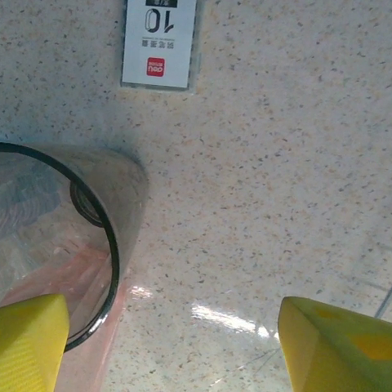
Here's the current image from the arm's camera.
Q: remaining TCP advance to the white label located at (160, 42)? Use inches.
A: 6.6 in in the pointing direction.
